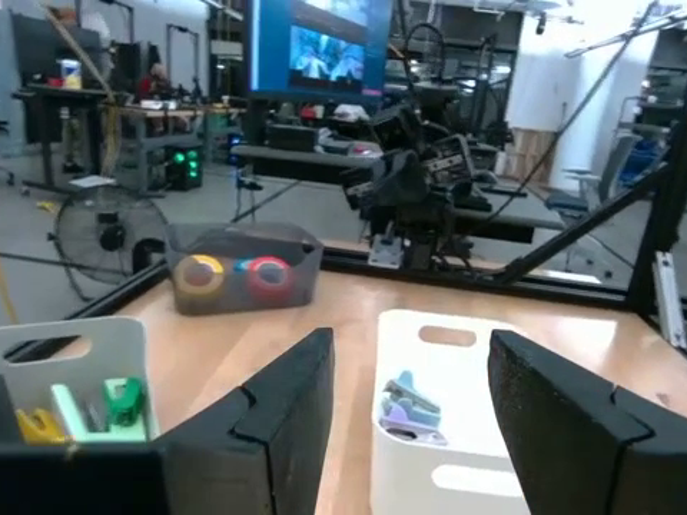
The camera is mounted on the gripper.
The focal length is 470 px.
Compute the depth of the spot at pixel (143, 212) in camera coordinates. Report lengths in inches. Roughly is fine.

105 inches.

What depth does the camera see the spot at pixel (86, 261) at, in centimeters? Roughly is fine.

Roughly 269 centimeters.

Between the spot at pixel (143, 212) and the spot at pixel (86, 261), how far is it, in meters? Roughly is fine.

About 0.43 meters, straight-line.

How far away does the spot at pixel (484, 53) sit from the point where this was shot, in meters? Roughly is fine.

Approximately 4.47 meters.

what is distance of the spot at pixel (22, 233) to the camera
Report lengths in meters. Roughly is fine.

That's 3.49 meters.

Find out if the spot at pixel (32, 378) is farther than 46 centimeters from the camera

No

